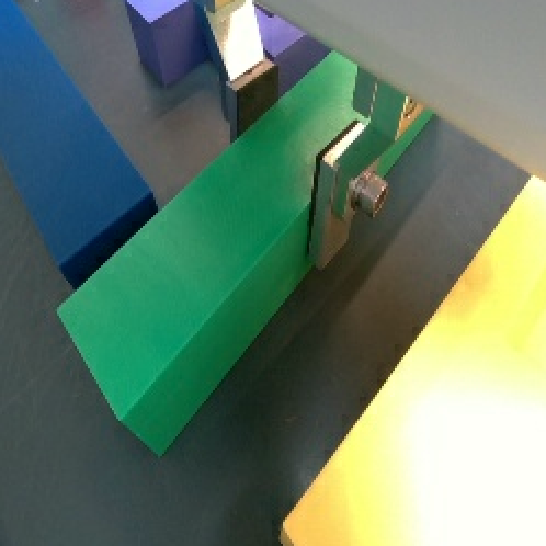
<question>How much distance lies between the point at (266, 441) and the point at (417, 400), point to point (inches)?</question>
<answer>That's roughly 2.5 inches.</answer>
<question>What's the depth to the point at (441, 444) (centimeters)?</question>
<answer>The camera is 7.2 centimeters from the point at (441, 444).</answer>
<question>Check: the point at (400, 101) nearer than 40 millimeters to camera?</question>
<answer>No</answer>
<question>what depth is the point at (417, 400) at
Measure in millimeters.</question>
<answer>Close to 75 millimeters.</answer>
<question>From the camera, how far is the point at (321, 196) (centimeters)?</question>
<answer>11.1 centimeters, roughly.</answer>
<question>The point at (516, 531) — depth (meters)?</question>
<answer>Looks like 0.065 meters.</answer>
